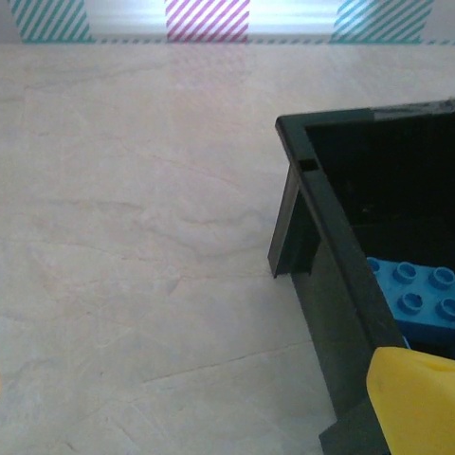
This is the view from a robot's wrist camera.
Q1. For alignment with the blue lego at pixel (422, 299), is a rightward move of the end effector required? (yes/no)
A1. yes

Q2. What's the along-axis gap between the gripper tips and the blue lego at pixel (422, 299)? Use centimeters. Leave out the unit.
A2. 6.7

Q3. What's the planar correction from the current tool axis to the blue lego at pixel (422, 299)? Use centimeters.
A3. right 10.9, down 2.9

